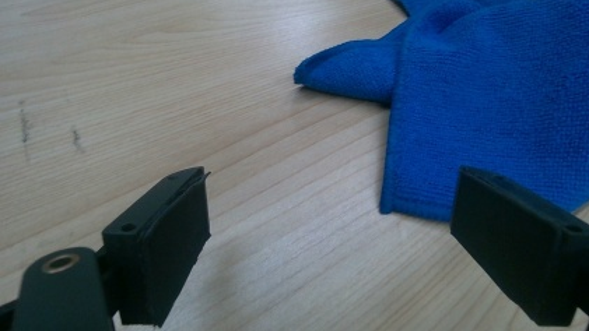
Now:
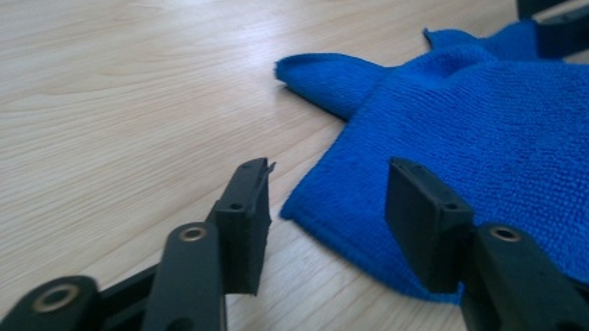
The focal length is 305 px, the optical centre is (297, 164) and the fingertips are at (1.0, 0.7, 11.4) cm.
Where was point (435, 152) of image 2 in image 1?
[478, 105]
